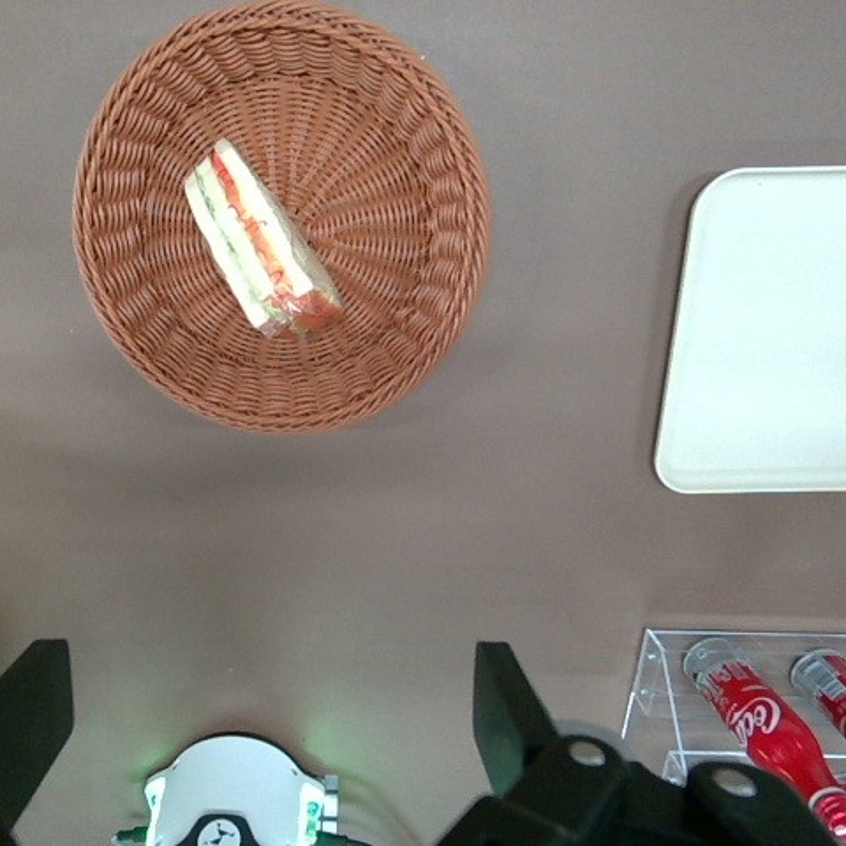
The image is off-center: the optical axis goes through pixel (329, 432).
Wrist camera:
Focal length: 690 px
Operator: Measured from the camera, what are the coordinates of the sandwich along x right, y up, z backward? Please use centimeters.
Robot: -3.1, 9.4, -42.8
